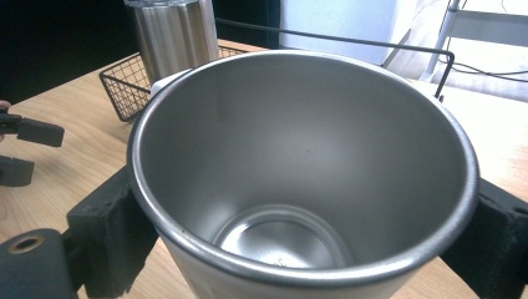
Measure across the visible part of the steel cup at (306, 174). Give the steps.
True span ≈ 8.0 cm
Opposite edges: (131, 174), (477, 174)
Span in pixels = 477 − 131 = 346 px
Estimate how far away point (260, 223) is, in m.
0.140
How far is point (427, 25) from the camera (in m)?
2.429
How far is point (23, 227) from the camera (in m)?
0.268
